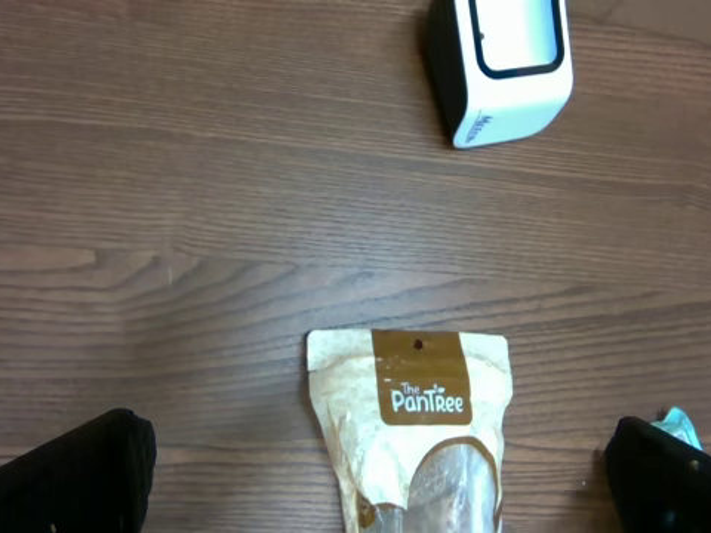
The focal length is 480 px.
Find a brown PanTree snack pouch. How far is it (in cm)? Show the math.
Location: (409, 387)
Edge pixels: (323, 431), (501, 431)
Apparent size = 501 - 323 = 178 px
Real size ≈ 12.7 cm
Distance from the camera = focal length · real size / apparent size = 480 · 12.7 / 178 = 34.2 cm
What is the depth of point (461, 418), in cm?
32.1
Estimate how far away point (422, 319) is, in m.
0.359
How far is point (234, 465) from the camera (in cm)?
31.0
